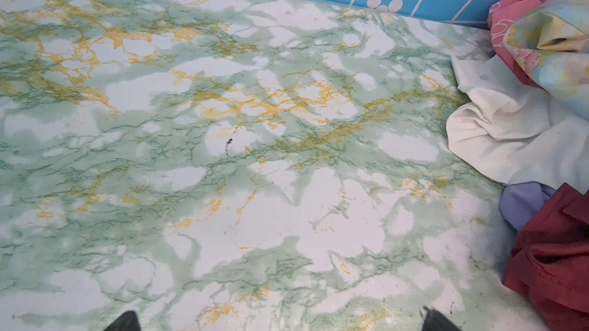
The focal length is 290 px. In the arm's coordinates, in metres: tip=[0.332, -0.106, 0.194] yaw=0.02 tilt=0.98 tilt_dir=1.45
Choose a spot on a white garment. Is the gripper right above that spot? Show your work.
White garment: at (509, 130)
Going straight down, the gripper lands at: (231, 328)
Error right in the picture ≈ 0.361 m
Error up in the picture ≈ 0.220 m
Picture right, in the arm's axes = (cos(yaw), sin(yaw)) = (cos(0.02), sin(0.02)) = (1.000, 0.020)
Picture up, in the arm's axes = (-sin(yaw), cos(yaw)) = (-0.020, 1.000)
Move = error right × picture right + error up × picture up = 0.361 × (1.000, 0.020) + 0.220 × (-0.020, 1.000) = (0.357, 0.227) m
New position = tip + move = (0.332, -0.106) + (0.357, 0.227) = (0.689, 0.121) m
Distance to move = √(0.357² + 0.227²) = 0.423 m
Lined up (within 0.02 m)? 0.423 ≥ 0.02, so no
